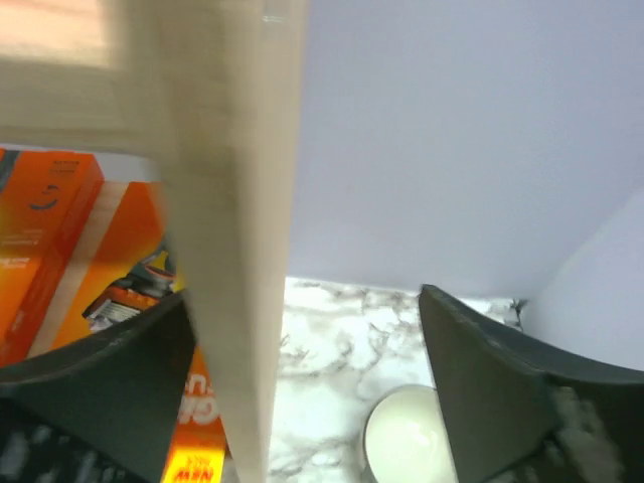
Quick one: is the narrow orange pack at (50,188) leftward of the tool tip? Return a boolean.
true

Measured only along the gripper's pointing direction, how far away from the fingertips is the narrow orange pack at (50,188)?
Roughly 12.9 cm.

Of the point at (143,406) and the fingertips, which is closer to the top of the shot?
The fingertips.

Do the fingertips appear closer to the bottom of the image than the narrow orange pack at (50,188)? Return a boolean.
True.

